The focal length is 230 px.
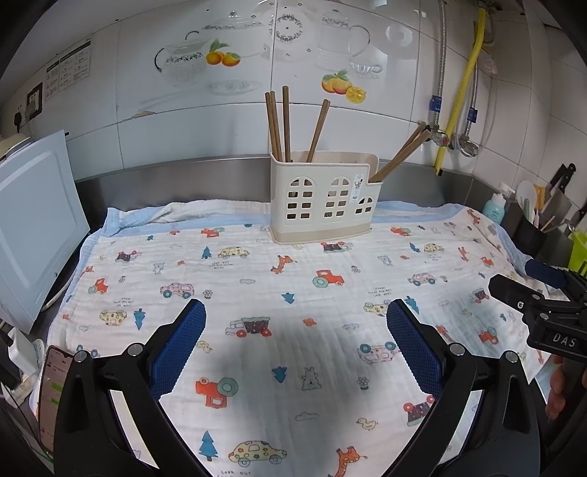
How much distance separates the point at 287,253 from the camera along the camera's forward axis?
1.199 ft

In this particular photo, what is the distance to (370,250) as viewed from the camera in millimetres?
384

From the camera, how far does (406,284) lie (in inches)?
12.63

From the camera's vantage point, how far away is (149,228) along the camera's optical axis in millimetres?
392

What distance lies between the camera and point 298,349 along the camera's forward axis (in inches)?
9.08

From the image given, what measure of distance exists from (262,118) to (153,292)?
14.33 inches

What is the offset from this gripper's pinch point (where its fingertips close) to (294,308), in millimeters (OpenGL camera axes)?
(-1, -56, -147)

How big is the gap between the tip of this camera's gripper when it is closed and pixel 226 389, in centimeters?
14.7

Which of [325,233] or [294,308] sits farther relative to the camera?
[325,233]

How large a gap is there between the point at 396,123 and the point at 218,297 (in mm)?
511

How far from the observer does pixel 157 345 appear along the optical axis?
6.3cm

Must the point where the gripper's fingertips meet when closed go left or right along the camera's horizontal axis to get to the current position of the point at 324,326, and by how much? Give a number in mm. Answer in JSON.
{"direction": "right", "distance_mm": 35}

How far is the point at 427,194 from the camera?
55.0cm

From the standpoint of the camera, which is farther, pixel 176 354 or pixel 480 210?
pixel 480 210

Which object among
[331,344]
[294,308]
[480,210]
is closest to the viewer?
[331,344]

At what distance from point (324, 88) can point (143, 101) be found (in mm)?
369

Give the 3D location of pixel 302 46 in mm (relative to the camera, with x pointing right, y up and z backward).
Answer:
(12, 367, -318)

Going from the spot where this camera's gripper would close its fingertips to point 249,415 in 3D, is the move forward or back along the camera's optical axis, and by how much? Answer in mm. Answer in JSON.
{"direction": "forward", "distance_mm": 33}

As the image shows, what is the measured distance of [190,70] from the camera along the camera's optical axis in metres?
0.304

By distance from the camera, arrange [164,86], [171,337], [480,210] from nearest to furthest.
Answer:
1. [171,337]
2. [164,86]
3. [480,210]

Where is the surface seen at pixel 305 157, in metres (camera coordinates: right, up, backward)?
(0.016, 0.133, -0.359)

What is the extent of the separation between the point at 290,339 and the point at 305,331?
0.022 m

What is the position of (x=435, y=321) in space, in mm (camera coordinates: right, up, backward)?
(197, -119, -259)

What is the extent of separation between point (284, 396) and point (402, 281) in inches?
9.68

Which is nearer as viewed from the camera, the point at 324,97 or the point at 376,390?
the point at 376,390

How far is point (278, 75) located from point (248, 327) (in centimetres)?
42.7

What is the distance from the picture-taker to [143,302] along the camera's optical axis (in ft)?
0.830
